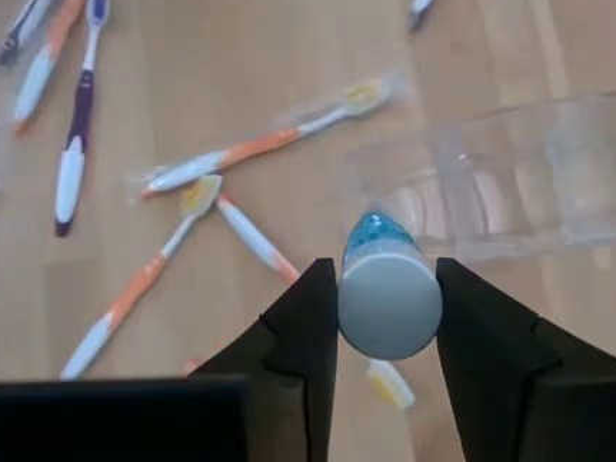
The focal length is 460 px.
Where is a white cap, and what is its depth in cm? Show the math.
Pixel: (390, 295)
Opposite edges: (390, 252), (390, 358)
Span in the image = 358 − 252 = 106 px
Physical span ≈ 2.2 cm
Depth = focal length × physical span / span in the image = 460 × 2.2 / 106 = 9.5 cm
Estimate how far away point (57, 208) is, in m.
0.326
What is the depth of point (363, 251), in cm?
9.7
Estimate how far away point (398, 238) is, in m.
0.106
